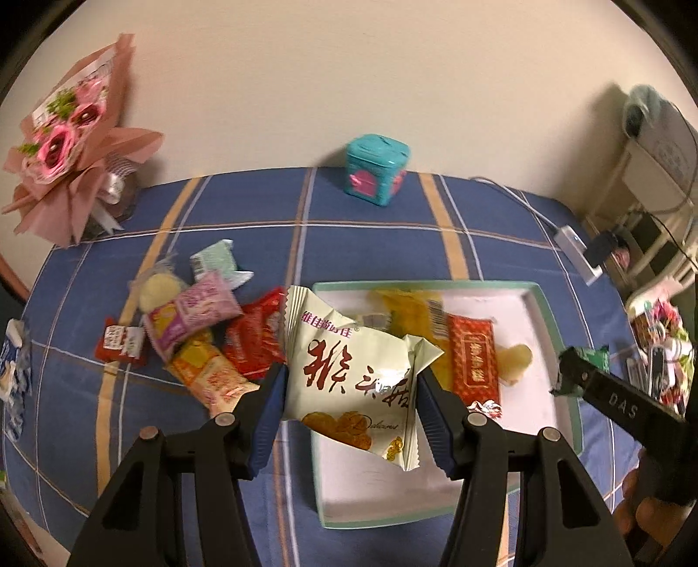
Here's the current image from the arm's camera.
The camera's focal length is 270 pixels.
distance between the surface at (408,97) and the surface at (452,258): 269 mm.
the surface at (315,198) depth from viewpoint: 382 mm.
3D distance between the surface at (449,192) and the surface at (315,198): 232 mm.
measured distance the surface at (418,105) to the surface at (505,238): 258 mm.
